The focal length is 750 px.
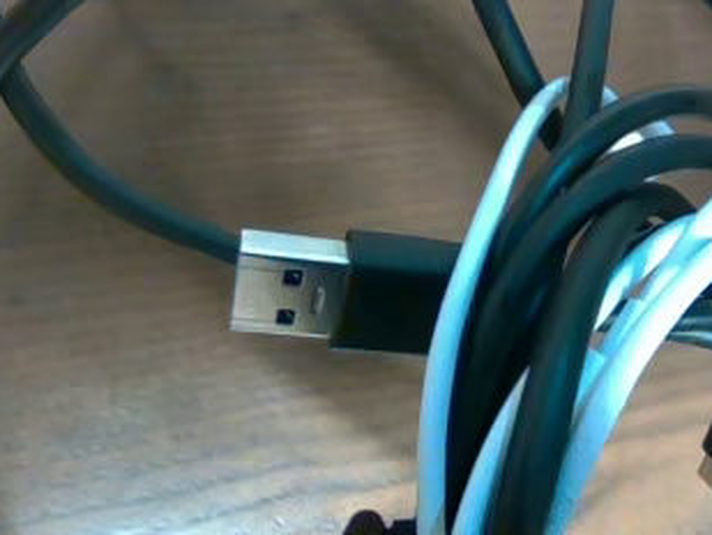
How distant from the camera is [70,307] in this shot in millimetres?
203

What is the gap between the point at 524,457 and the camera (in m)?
0.072

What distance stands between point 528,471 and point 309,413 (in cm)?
14.9

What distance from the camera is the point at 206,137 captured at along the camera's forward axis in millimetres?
219

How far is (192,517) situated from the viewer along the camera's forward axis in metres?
0.204

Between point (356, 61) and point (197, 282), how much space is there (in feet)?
0.274

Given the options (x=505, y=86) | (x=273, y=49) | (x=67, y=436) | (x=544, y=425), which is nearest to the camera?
(x=544, y=425)

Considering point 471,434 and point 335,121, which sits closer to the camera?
point 471,434

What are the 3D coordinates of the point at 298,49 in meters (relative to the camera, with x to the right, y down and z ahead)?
(-0.017, -0.065, 0.230)

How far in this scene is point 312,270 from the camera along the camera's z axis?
0.159 m

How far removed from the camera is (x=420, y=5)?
24.3cm

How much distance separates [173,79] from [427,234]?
8.5 cm

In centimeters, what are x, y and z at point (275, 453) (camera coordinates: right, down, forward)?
(-2.2, 5.2, 21.2)

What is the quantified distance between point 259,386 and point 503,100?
0.399ft

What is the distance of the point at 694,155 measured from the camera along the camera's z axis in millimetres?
95

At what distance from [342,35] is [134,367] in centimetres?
11.6

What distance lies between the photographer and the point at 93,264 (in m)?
0.206

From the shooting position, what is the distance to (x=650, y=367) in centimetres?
24.9

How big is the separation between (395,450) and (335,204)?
0.075 metres

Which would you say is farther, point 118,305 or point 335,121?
point 335,121

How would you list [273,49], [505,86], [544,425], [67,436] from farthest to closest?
[505,86]
[273,49]
[67,436]
[544,425]

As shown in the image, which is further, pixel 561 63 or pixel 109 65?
pixel 561 63

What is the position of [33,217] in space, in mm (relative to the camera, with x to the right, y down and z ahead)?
(-82, -13, 204)
